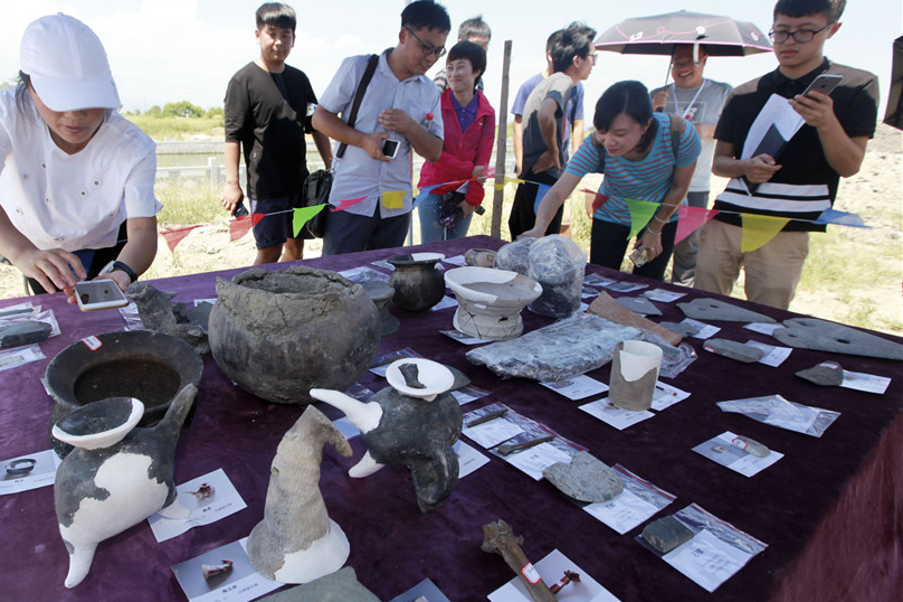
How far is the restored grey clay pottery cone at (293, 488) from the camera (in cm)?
92.5
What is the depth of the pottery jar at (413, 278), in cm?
210.2
